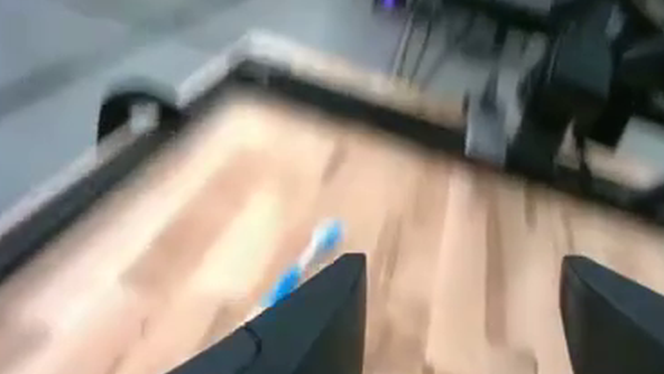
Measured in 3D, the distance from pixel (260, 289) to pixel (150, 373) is 10.0cm.
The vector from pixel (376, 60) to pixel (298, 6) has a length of 81.3cm.
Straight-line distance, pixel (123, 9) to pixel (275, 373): 334.9cm.
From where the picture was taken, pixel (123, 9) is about 311.1cm away.
